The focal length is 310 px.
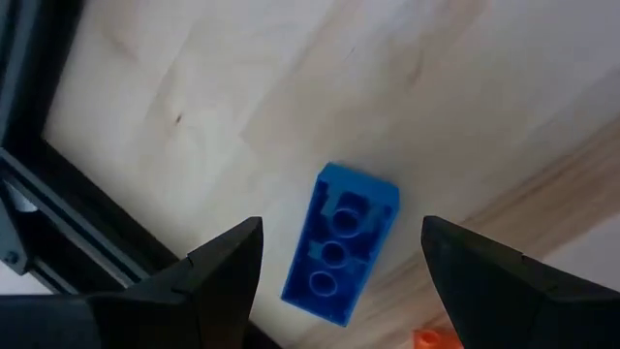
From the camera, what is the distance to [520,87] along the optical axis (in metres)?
0.114

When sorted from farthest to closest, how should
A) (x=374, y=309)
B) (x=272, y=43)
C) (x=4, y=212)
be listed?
(x=4, y=212)
(x=374, y=309)
(x=272, y=43)

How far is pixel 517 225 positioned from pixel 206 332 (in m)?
0.127

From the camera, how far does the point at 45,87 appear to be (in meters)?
0.171

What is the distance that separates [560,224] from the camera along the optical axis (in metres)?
0.126

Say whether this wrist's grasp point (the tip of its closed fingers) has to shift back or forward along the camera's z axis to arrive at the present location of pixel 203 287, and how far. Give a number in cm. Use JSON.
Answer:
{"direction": "back", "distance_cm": 4.7}

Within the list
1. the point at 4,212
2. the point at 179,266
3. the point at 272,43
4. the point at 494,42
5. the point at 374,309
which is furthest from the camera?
the point at 4,212

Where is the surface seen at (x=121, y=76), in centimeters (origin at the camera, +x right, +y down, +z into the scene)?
(-9.7, -5.2, 15.8)

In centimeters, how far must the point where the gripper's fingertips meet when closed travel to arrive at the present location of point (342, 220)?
1.8

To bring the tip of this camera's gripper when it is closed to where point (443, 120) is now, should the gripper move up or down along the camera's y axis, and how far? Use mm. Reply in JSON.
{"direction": "up", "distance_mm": 42}

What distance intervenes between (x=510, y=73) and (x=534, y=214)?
2.29 inches

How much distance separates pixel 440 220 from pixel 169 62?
138mm

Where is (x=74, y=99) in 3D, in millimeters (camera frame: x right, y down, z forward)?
(-132, -43, 171)

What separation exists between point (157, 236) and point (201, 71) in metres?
0.105

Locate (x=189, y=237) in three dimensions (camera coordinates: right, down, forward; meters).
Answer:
(-0.072, 0.035, 0.183)

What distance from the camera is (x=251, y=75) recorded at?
0.458 feet

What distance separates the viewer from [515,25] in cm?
10.8

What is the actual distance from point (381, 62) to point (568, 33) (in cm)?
6.2

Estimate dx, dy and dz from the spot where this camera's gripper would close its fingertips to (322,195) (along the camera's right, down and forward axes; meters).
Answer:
(-0.007, -0.012, 0.015)

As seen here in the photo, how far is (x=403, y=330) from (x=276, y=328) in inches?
2.94

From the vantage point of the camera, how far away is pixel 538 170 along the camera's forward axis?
0.398ft

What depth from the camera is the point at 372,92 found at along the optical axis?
12.8cm

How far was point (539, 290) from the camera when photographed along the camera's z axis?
0.059 metres

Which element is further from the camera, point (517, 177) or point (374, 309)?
point (374, 309)

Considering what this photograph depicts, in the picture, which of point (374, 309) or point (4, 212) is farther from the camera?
point (4, 212)

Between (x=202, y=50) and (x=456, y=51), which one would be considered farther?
(x=202, y=50)

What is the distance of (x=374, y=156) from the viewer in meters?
0.137
